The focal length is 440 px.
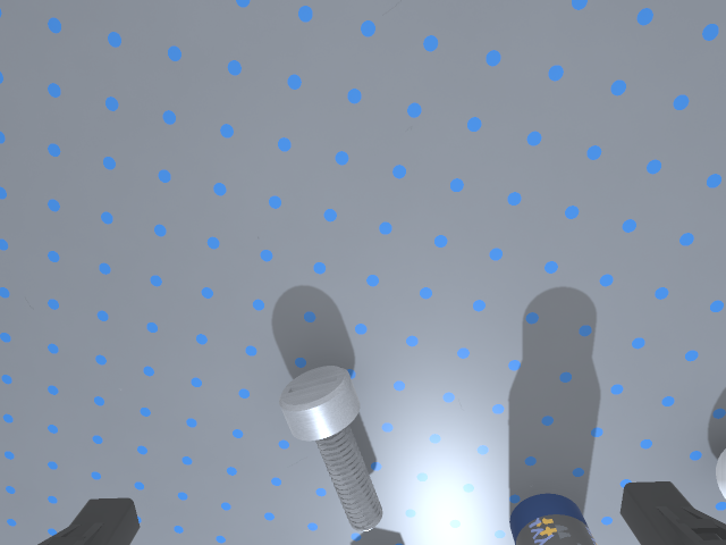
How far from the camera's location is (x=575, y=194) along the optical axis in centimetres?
20.6

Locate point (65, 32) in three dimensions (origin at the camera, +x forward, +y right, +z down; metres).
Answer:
(0.201, -0.135, -0.109)

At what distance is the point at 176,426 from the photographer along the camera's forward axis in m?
0.26

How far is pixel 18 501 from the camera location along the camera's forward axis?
0.29 m

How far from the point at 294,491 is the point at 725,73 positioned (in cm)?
30.4

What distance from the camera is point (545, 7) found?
185 mm

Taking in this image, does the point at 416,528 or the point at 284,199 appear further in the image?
the point at 416,528

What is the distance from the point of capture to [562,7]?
7.26 inches

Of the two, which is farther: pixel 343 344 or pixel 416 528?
pixel 416 528

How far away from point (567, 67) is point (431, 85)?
0.191 feet

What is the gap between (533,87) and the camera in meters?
0.19

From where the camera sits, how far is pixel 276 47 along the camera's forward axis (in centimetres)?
19.6

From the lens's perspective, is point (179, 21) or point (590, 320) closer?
point (179, 21)

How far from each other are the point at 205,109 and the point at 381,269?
113mm

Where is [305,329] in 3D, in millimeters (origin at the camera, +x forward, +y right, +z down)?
(237, -31, 31)

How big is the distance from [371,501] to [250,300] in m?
0.13

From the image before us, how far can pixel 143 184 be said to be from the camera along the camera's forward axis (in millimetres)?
219

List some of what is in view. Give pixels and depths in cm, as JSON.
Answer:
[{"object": "bolt", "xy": [322, 416], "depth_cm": 20.9}]
